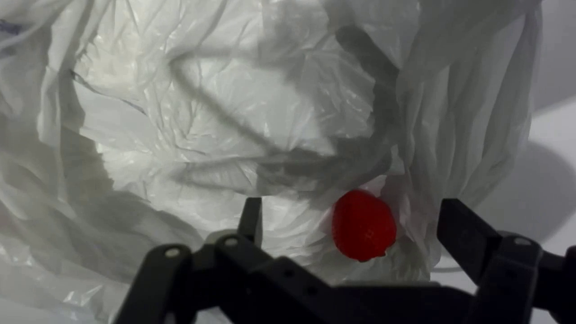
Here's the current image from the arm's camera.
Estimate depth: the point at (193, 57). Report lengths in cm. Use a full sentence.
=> In this image, the depth of the point at (193, 57) is roughly 18.9 cm.
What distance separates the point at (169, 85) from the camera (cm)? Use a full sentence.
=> The point at (169, 85) sits 19.7 cm from the camera.
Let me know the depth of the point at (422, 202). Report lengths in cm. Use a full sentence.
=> The depth of the point at (422, 202) is 21.2 cm.
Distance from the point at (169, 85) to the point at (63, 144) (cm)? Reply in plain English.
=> Straight-line distance, the point at (63, 144) to the point at (169, 85): 8.0 cm.
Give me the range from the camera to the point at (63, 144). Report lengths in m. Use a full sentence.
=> In camera coordinates, the point at (63, 144) has a depth of 0.208 m.
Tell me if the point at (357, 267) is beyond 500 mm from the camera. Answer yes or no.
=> No.
